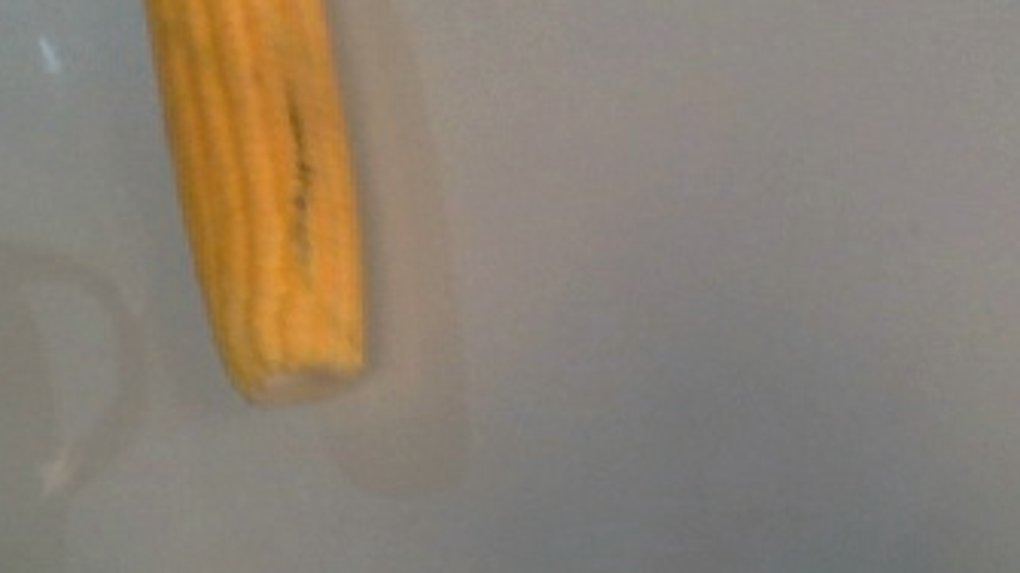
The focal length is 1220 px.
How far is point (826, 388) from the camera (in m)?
0.332
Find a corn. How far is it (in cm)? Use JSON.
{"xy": [242, 44], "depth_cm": 32.0}
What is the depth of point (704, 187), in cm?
34.5
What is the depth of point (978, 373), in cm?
32.6
